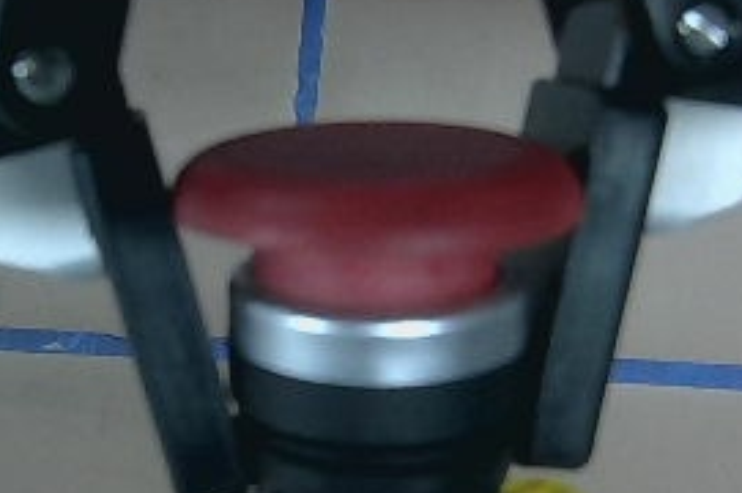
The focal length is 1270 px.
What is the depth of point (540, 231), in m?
0.121
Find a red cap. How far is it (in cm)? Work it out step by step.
Pixel: (373, 217)
Edges: (182, 220), (576, 220)
Size in the image = 576 - 182 = 394 px
Real size: about 3.8 cm
Distance = focal length * real size / size in the image = 1270 * 3.8 / 394 = 12.2 cm
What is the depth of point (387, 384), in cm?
12.0
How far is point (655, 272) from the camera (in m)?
0.497
